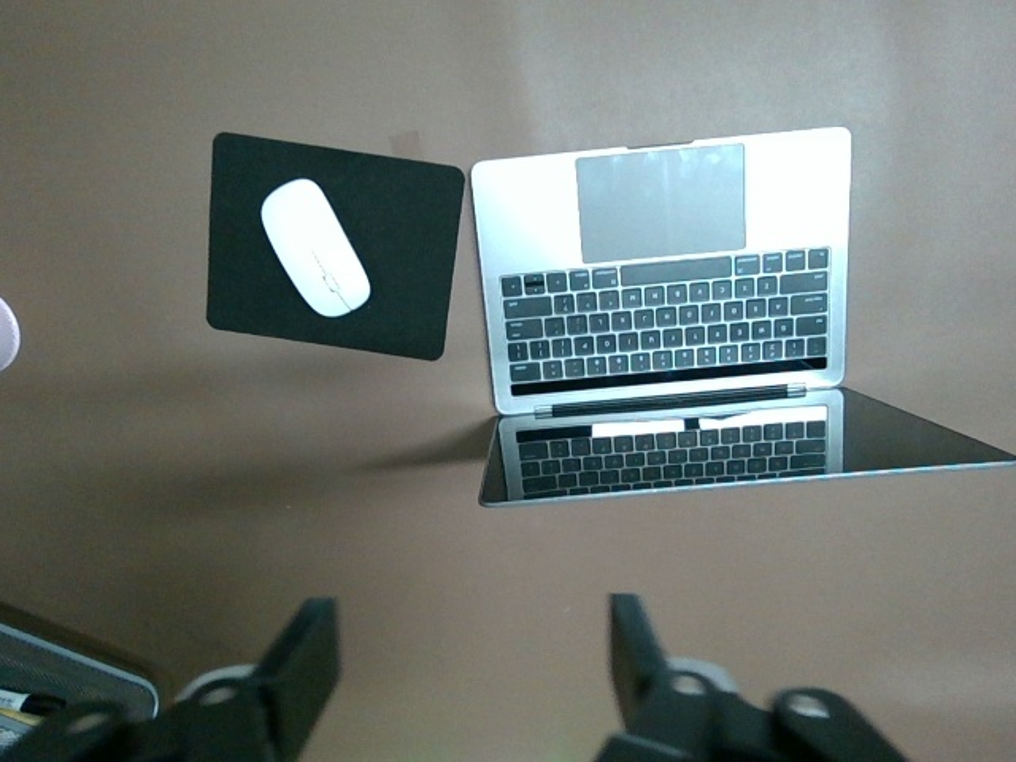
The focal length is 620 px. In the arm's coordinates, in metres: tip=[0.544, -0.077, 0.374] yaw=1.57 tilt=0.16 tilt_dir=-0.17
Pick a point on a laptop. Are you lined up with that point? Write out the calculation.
Laptop: at (664, 281)
Going straight down, the gripper lands at: (512, 353)
Offset right in the picture ≈ 0.128 m
Offset up in the picture ≈ 0.057 m
Picture right, in the arm's axes = (cos(yaw), sin(yaw)) = (cos(1.57), sin(1.57)) = (0.001, 1.000)
Picture up, in the arm's axes = (-sin(yaw), cos(yaw)) = (-1.000, 0.001)
Move = offset right × picture right + offset up × picture up = 0.128 × (0.001, 1.000) + 0.057 × (-1.000, 0.001) = (-0.057, 0.128) m
Target = tip + move = (0.544, -0.077) + (-0.057, 0.128) = (0.487, 0.051) m
Distance to move = √((-0.057)² + 0.128²) = 0.140 m
Lined up (within 0.02 m)? 0.140 ≥ 0.02, so no
